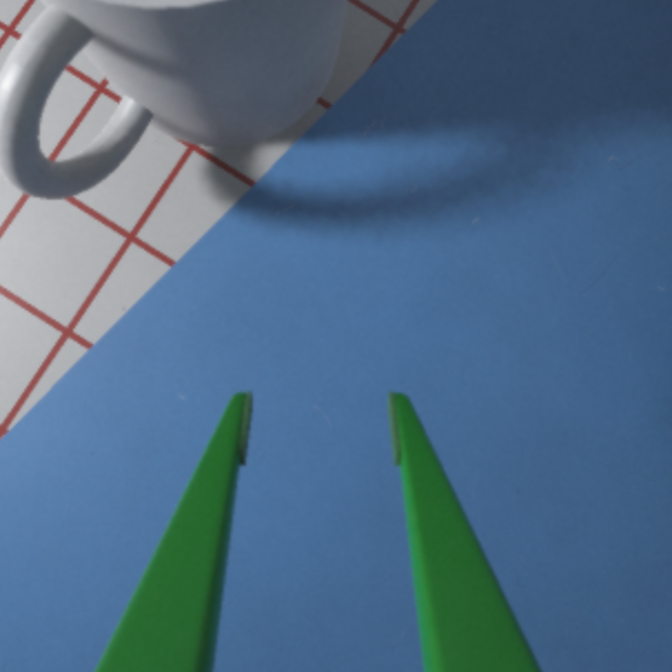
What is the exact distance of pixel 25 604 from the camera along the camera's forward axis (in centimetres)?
22.2

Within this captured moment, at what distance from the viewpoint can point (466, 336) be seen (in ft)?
0.74

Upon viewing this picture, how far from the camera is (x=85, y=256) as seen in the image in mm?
219

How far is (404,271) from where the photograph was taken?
0.735 feet

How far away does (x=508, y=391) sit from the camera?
0.23m

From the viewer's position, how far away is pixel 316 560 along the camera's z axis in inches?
8.92

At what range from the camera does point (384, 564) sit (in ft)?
0.75

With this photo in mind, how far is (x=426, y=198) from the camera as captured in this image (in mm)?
223
